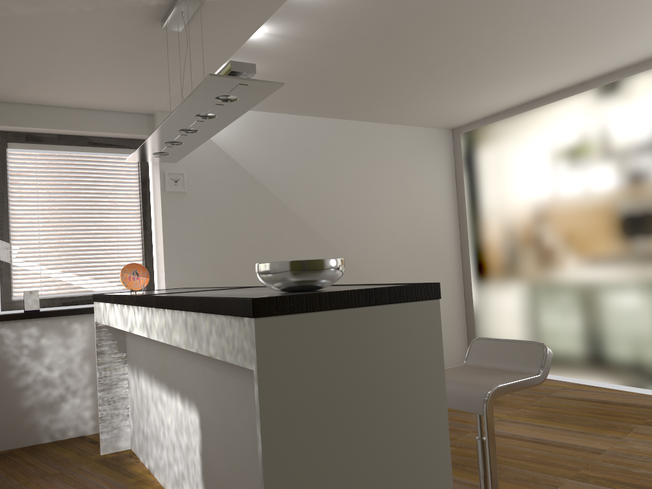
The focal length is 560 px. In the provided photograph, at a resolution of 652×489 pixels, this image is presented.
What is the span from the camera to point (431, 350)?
71.3 inches

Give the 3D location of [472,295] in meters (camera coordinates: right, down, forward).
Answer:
(1.66, 0.58, 6.42)

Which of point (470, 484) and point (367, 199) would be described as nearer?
point (470, 484)

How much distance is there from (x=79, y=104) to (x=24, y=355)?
6.67 ft

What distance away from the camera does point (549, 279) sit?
5.49 metres

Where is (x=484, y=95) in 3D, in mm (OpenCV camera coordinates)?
(1490, -1406, 5318)

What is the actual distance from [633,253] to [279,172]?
321 cm

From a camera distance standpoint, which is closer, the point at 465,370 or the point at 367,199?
the point at 465,370

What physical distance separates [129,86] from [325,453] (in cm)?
351

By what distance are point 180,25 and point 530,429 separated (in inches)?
137

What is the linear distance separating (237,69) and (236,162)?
2952 mm

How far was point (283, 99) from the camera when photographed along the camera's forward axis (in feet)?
16.6

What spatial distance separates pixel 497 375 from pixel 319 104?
364 centimetres

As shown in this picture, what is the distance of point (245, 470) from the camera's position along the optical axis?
2.16m

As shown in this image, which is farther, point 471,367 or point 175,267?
point 175,267

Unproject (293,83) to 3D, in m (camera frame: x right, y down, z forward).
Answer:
(-0.27, -1.33, 4.64)

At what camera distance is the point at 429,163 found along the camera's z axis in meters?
6.41

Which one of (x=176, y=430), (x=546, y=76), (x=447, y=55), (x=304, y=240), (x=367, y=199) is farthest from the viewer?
(x=367, y=199)

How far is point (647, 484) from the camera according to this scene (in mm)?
2890

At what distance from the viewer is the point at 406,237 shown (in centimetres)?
617

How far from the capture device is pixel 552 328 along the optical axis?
5.48m

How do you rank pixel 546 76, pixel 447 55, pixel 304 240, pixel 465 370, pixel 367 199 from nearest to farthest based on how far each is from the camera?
pixel 465 370 → pixel 447 55 → pixel 546 76 → pixel 304 240 → pixel 367 199

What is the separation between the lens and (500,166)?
598 centimetres
